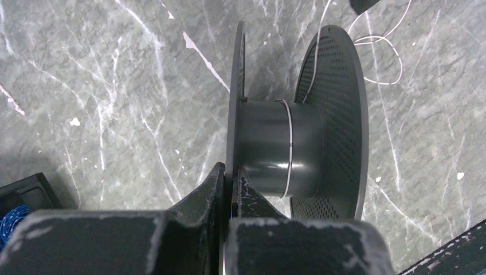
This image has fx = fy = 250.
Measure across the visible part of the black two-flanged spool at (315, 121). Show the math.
Real span ≈ 7.2 cm
Edges: (228, 118), (367, 123)
Span in the image = sqrt((367 - 228)^2 + (123 - 118)^2) = 139 px
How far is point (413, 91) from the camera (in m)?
0.305
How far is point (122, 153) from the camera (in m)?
0.320
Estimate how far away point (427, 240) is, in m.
0.335
